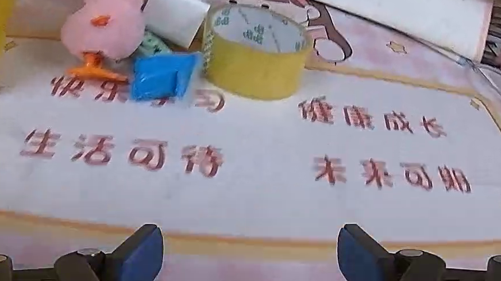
To centre the pink plush chick, which direction would be productive to pan, right or left?
Left

Starting from the middle of the photo, should the arm slide left or right to touch the pink plush chick?
Left

Mirror this picture across its horizontal midline: is the blue packet located at (166, 77) now left or right of centre?
Left

After the wrist spins the camera half a turn around its viewing axis, where would the yellow tape roll located at (258, 54) be relative to the white roll located at (177, 14): right or left?
Left

If every pixel's y is replaced by the image height minus y, which side of the white roll located at (177, 14) does the yellow tape roll located at (258, 54) land on, left or right?
Right

